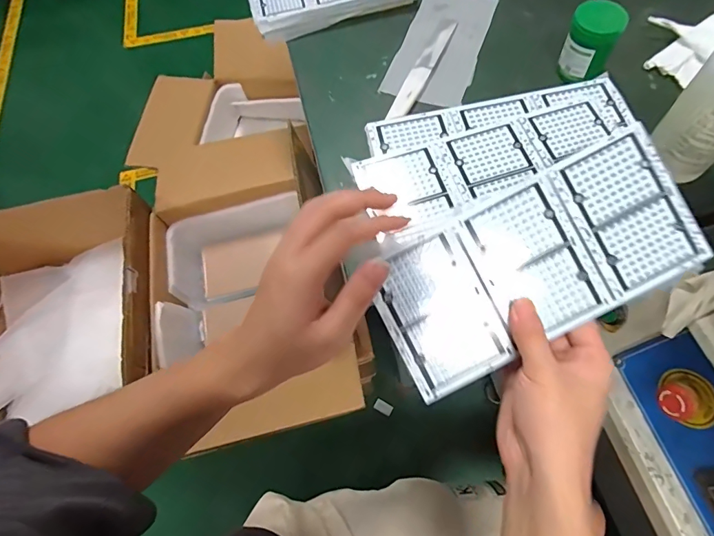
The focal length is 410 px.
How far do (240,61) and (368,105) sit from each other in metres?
0.79

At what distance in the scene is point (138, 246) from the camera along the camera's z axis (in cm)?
74.4

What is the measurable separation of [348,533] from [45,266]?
795 mm

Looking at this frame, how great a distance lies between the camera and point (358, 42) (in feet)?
2.06

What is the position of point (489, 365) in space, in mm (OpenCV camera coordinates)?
(102, 74, 308)

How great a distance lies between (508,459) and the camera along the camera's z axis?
28.1 cm

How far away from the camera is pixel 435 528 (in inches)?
18.99

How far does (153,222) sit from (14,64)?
168.8 cm

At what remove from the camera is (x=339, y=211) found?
0.898ft

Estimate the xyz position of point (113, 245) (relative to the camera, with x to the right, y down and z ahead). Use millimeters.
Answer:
(-489, -46, 881)

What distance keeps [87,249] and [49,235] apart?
2.68 inches

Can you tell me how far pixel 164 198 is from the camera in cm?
78.3

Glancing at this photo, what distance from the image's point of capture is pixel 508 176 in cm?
35.3

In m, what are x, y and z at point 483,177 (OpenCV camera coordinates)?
(0.112, -0.080, 0.355)

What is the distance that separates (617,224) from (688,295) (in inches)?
7.11

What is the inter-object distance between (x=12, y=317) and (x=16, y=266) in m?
0.10

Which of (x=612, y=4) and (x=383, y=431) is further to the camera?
(x=383, y=431)

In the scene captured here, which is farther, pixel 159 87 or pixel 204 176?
pixel 159 87

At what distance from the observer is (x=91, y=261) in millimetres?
875

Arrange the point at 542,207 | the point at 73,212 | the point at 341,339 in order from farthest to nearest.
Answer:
1. the point at 73,212
2. the point at 542,207
3. the point at 341,339

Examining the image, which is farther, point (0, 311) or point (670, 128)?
point (0, 311)

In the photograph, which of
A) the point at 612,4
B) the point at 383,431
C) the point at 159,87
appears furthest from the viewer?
the point at 159,87

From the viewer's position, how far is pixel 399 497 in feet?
1.74
